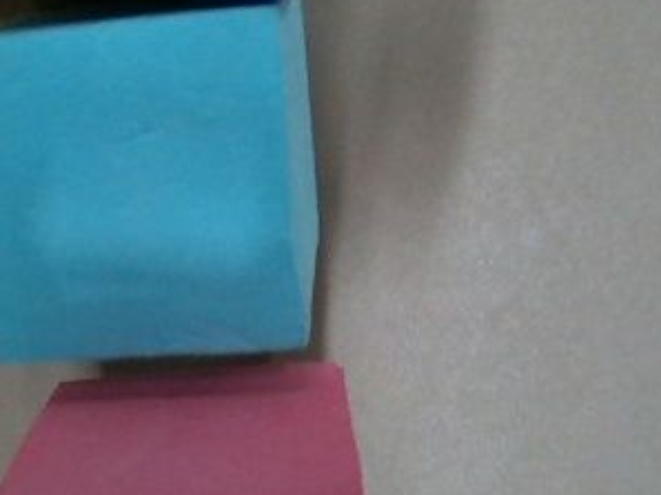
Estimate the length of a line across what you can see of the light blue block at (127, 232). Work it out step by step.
Physical size ≈ 5.9 cm
Endpoints: (107, 19), (140, 355)
Apparent size = √((140 − 107)² + (355 − 19)²) = 338 px
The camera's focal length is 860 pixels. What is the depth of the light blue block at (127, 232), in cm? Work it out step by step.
Distance = focal length × physical size / apparent size = 860 × 5.9 / 338 = 15.0 cm
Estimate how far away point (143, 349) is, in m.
0.156
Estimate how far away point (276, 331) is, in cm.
15.3
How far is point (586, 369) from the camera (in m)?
0.210
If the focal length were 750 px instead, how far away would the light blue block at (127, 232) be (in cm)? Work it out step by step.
Distance = focal length × physical size / apparent size = 750 × 5.9 / 338 = 13.1 cm
